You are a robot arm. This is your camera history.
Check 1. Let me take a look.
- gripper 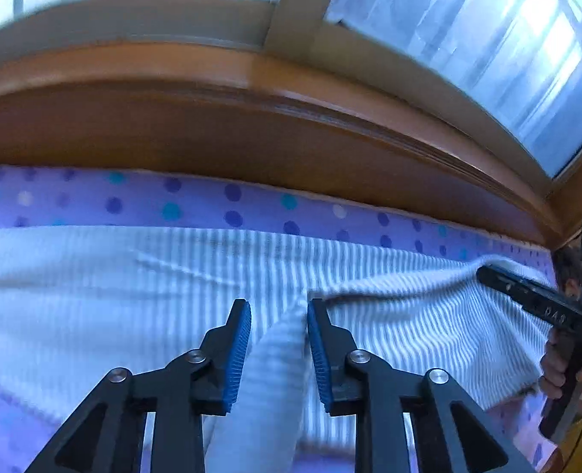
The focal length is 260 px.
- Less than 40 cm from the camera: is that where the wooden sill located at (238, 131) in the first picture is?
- yes
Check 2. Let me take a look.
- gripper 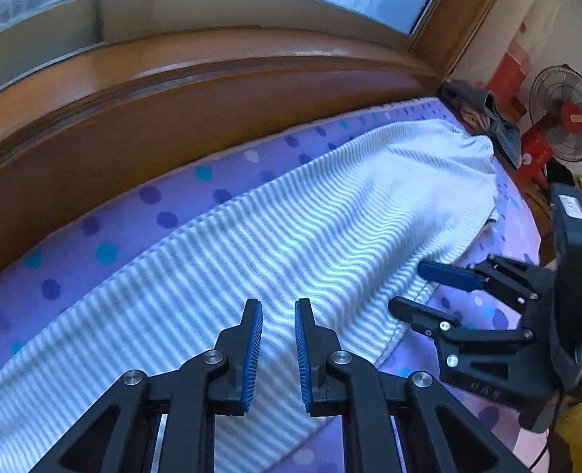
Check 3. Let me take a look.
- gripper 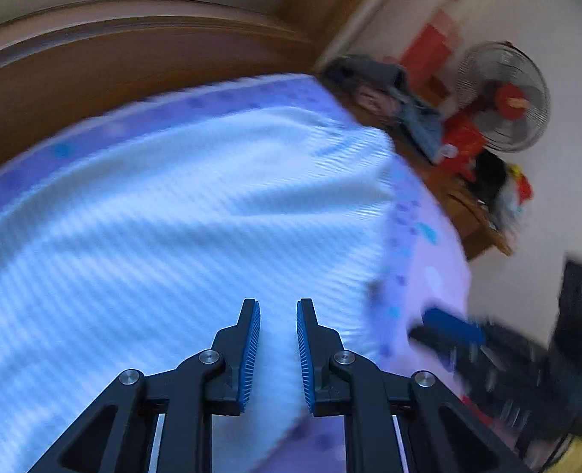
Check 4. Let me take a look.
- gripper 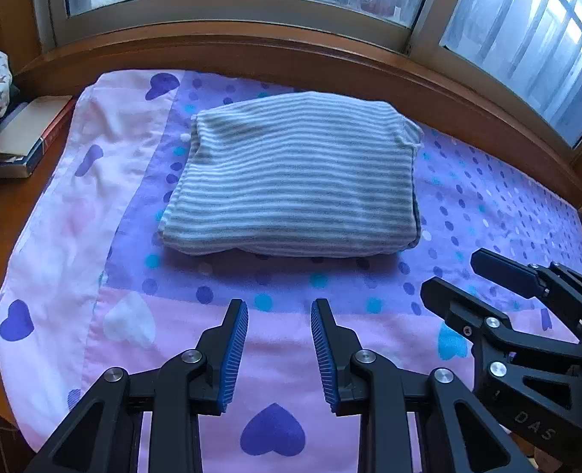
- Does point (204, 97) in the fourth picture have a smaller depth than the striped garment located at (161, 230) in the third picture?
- no
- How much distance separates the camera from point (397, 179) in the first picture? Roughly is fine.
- 24 cm
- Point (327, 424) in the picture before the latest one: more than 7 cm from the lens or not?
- yes
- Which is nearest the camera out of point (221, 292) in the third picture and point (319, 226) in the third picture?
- point (221, 292) in the third picture
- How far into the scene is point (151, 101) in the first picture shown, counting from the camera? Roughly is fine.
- 15 cm
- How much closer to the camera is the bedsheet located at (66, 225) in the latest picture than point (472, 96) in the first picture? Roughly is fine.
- 10 cm
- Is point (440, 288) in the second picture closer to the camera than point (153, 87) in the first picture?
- no
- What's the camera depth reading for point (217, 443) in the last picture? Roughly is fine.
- 12 cm
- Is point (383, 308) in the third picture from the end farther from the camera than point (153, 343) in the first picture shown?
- yes
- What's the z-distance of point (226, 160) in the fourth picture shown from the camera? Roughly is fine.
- 20 cm
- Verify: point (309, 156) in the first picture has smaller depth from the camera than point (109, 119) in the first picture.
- no
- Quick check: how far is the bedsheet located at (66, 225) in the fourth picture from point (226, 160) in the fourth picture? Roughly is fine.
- 16 cm
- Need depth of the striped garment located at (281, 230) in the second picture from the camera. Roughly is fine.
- 18 cm
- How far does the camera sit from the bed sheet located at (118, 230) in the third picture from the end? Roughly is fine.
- 14 cm
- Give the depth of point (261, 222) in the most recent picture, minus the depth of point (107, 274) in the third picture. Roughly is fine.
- 6 cm
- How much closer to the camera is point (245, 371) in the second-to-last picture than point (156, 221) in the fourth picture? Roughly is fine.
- 11 cm
